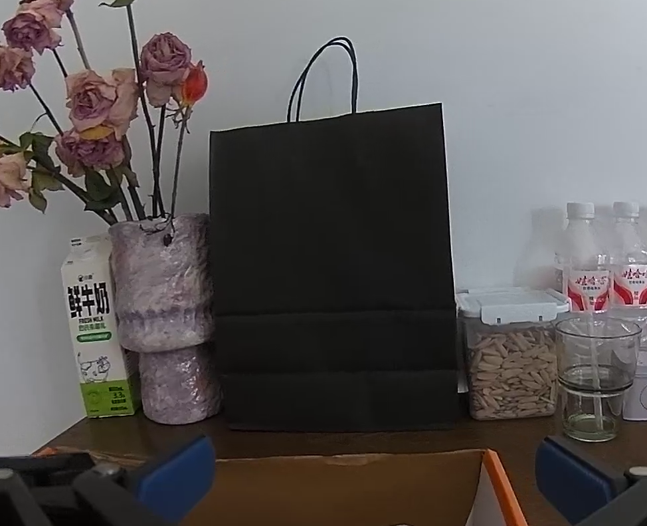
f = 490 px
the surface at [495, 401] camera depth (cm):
47.2
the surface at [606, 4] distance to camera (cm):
49.9
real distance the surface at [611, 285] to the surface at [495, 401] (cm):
19.2
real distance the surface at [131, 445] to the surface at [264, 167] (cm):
33.4
